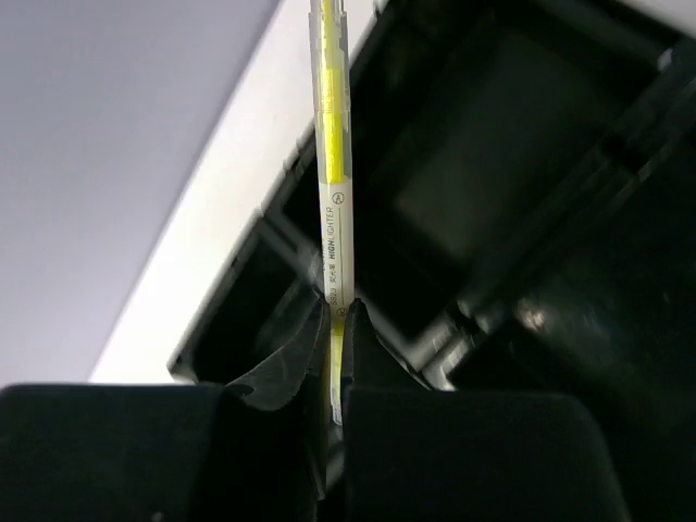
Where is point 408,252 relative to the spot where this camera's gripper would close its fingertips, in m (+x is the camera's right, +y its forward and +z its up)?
(0.039, 0.127, 0.022)

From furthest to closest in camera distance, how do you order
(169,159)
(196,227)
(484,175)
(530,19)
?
(196,227), (169,159), (484,175), (530,19)

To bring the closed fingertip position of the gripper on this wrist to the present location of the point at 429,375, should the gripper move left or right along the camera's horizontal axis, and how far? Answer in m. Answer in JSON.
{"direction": "right", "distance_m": 0.039}

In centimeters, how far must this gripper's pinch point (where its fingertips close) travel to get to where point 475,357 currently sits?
7.8

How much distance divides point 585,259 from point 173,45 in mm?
284

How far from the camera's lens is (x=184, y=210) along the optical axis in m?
0.383

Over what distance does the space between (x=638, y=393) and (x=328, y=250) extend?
0.198 meters

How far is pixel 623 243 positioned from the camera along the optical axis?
0.219 meters

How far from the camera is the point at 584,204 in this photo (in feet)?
0.526

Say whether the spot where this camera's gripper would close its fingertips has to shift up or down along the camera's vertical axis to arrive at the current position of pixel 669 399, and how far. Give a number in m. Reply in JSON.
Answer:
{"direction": "down", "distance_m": 0.054}

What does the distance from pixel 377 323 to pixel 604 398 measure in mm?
136

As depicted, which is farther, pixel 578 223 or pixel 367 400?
pixel 578 223

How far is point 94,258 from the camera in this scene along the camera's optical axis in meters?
0.360

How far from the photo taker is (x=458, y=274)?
26.2 centimetres

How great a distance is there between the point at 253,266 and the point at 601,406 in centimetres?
21.2

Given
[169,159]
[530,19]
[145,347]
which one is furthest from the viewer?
[145,347]

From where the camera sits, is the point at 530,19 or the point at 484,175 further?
the point at 484,175

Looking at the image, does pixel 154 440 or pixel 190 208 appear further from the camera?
pixel 190 208

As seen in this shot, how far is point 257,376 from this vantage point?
0.083 meters

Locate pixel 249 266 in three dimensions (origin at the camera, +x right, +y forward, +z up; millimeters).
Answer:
(-64, 253, -5)

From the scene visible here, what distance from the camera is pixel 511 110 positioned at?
23.9 cm

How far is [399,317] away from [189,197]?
0.255 metres

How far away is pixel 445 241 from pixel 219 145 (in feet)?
0.687

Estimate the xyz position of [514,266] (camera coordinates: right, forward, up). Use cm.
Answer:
(6.5, 17.6, -0.4)

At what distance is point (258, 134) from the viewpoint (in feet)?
1.092

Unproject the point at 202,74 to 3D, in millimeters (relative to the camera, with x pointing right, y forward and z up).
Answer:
(-112, 308, 133)

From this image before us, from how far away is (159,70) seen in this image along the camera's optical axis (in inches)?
11.08
